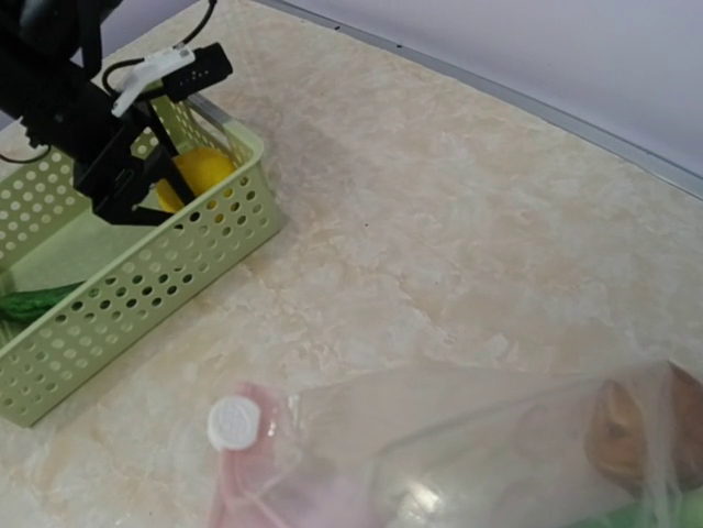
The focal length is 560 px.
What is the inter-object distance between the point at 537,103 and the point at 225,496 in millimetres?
430

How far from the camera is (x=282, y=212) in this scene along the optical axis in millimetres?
475

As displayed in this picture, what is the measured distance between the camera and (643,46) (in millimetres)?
391

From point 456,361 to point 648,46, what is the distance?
11.21 inches

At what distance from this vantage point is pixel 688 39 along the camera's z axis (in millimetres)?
355

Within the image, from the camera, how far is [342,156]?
19.78 inches

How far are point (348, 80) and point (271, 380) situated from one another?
340mm

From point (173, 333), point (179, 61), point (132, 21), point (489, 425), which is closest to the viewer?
point (489, 425)

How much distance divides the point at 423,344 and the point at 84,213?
0.37m

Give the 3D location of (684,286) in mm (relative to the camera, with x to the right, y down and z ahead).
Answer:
(232, 15, 349)

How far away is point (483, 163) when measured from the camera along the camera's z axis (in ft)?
1.50

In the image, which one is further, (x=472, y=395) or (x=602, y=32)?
(x=602, y=32)

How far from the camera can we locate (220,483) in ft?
1.12

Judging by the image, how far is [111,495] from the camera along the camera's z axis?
349mm

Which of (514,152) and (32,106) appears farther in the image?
(514,152)

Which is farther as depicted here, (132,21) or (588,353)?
(132,21)

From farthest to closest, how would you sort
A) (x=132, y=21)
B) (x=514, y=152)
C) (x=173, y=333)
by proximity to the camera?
(x=132, y=21) > (x=514, y=152) > (x=173, y=333)

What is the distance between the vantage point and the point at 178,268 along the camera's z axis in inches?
16.03

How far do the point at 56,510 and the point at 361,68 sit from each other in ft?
1.64

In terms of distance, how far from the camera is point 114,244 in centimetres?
49.7

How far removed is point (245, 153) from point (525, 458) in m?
0.28

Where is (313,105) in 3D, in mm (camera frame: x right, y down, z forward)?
(-33, -163, 562)

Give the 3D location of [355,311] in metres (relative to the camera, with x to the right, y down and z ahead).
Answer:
(0.007, 0.034, 0.398)
